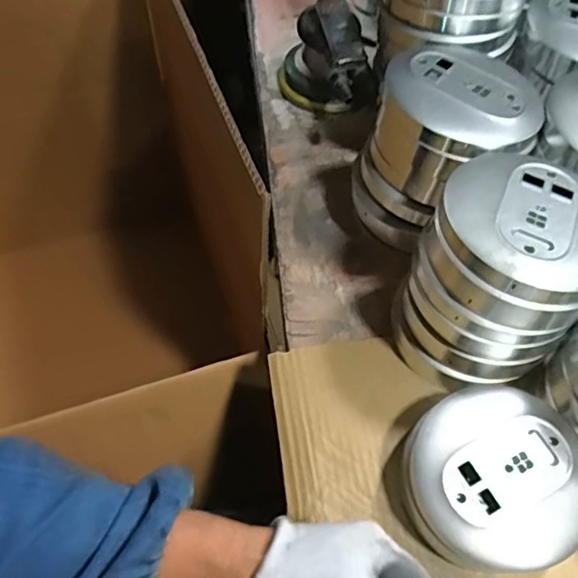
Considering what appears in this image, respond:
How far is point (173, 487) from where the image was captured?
0.32 metres

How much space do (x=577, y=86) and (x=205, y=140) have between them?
26.41 inches

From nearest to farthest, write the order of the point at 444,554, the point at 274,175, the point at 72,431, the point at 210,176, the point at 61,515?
the point at 61,515 < the point at 444,554 < the point at 72,431 < the point at 274,175 < the point at 210,176

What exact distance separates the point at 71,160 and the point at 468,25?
2.225 ft

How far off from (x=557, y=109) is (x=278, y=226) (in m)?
0.27

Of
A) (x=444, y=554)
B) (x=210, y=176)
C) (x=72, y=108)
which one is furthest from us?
(x=210, y=176)

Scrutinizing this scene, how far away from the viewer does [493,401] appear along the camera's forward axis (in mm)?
423

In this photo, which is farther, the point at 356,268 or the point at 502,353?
the point at 356,268

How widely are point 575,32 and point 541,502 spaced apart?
43.6 centimetres

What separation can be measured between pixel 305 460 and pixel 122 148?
71.8 centimetres

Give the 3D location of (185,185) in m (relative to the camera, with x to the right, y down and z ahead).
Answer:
(-0.194, -0.192, 1.097)

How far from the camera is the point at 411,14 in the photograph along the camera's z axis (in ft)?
1.85

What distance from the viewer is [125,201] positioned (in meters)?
1.08

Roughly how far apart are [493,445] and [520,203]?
0.18 meters

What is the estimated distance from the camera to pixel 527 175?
1.388 feet

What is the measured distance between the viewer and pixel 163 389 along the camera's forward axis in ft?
1.84

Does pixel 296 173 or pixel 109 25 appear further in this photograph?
pixel 109 25

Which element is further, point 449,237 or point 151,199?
point 151,199

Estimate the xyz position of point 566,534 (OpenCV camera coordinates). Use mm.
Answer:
(195, 173, 375)

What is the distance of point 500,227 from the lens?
385 millimetres

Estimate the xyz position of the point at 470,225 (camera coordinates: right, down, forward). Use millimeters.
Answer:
(128, -44, 396)

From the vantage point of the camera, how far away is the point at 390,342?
1.678 ft

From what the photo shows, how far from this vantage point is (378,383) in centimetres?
48.4
